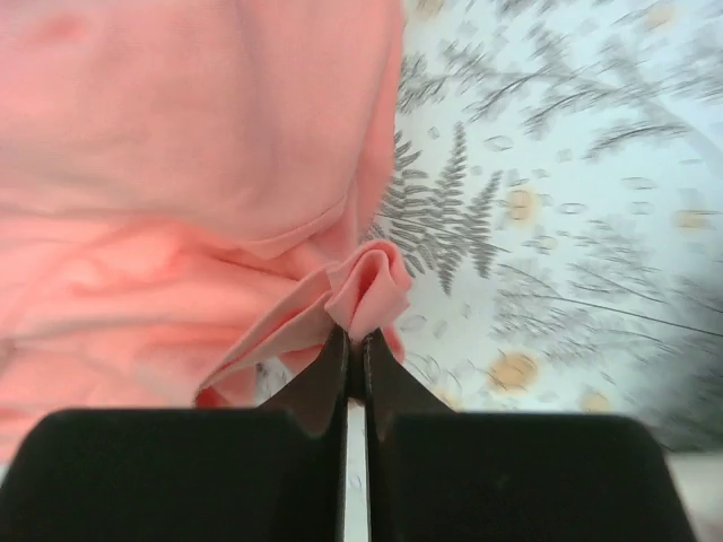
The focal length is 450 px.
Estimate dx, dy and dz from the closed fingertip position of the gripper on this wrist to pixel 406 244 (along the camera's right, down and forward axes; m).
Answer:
(0.022, -0.034, 0.059)

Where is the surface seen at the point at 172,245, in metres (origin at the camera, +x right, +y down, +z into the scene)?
(-0.070, -0.011, 0.163)

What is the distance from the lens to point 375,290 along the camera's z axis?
129 millimetres

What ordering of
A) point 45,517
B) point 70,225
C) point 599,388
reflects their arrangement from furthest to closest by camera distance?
point 599,388
point 70,225
point 45,517

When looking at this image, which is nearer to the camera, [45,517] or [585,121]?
[45,517]

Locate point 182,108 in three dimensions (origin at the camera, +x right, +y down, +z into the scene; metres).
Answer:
(-0.055, -0.051, 0.135)

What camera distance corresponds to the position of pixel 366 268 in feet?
0.428

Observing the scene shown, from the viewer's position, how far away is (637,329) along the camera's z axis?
0.695 ft

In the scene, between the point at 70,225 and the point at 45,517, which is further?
the point at 70,225

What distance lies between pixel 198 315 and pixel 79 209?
5.3 cm

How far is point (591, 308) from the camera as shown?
211 millimetres

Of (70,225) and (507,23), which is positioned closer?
(70,225)

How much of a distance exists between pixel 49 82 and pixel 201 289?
3.02 inches

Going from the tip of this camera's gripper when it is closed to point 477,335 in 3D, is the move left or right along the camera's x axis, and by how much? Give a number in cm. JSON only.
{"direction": "right", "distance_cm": 5.7}

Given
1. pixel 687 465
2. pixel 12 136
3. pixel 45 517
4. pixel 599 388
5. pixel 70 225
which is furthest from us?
pixel 599 388

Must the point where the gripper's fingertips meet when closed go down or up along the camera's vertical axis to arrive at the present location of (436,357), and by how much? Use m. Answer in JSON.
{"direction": "down", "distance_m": 0.021}

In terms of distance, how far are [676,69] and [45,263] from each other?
26.7 centimetres

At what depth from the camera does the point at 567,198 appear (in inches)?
7.96

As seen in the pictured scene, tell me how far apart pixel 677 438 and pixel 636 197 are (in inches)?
4.90

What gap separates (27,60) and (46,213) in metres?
0.049

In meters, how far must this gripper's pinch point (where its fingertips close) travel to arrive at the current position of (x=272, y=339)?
0.028

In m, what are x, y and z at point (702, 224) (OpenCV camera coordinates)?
(0.157, -0.024, 0.202)

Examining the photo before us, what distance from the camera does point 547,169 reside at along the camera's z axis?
200mm

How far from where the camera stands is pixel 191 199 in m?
0.146

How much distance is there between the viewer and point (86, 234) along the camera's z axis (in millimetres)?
156

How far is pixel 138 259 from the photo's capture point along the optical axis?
0.531 ft

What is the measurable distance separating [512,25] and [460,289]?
0.388 ft
